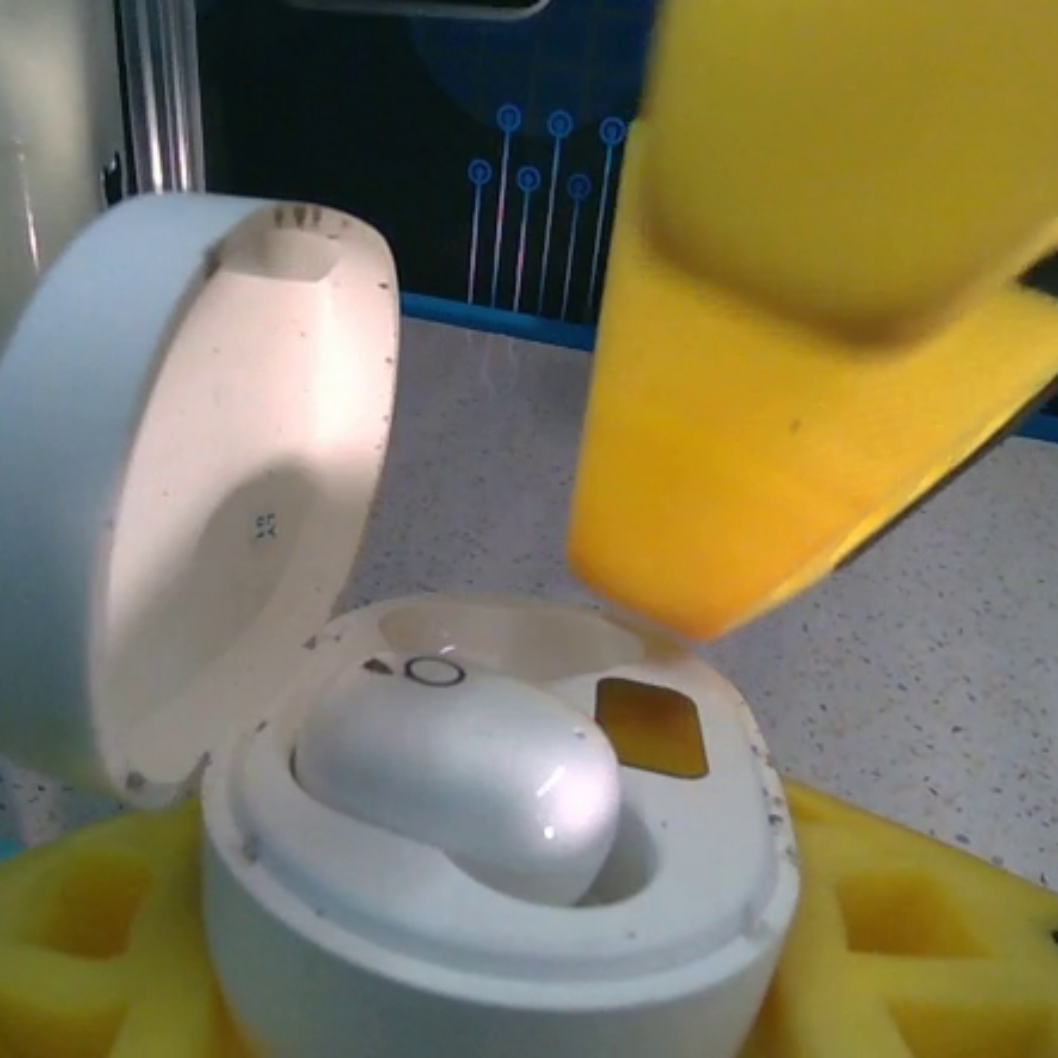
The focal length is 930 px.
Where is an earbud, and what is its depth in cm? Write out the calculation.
Position in the image: (469, 760)
Opposite edges: (323, 694), (615, 835)
Apparent size = sqrt((615 - 323)**2 + (835 - 694)**2) = 324 px
Actual size ~ 2.0 cm
Depth = focal length * actual size / apparent size = 930 * 2.0 / 324 = 5.7 cm
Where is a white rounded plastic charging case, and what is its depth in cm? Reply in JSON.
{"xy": [187, 423], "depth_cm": 6.6}
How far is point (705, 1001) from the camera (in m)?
0.05
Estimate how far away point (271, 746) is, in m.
0.06
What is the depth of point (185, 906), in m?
0.06
